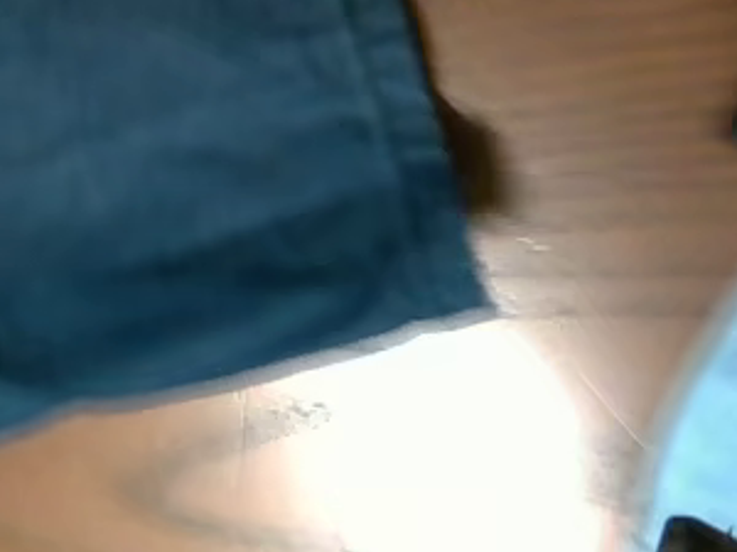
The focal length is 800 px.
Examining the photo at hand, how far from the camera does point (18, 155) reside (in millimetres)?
204

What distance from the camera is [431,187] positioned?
18.7 centimetres

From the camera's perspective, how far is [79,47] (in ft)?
0.625

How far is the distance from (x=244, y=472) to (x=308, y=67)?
11.4 centimetres

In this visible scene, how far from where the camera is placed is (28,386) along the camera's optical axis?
22.9cm

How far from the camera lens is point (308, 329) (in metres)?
0.205

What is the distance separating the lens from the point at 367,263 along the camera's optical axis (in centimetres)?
19.6

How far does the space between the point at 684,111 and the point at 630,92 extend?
1.1 cm

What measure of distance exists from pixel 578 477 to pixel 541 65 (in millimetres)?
100

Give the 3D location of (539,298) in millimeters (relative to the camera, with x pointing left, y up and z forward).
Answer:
(-38, -5, 190)

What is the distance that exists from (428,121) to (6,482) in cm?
17.8

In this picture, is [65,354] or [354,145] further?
[65,354]

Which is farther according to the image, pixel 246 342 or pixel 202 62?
pixel 246 342

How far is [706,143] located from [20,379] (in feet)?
0.625

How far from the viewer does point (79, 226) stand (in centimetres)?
20.8

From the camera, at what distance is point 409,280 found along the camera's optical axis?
19.5cm

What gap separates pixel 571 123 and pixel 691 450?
8.0 cm

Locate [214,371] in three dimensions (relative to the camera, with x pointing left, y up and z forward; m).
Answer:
(0.042, -0.026, 0.214)

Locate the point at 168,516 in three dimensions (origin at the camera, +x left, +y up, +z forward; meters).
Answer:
(0.061, -0.074, 0.236)

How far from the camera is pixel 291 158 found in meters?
0.190

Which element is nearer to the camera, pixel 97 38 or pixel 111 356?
pixel 97 38
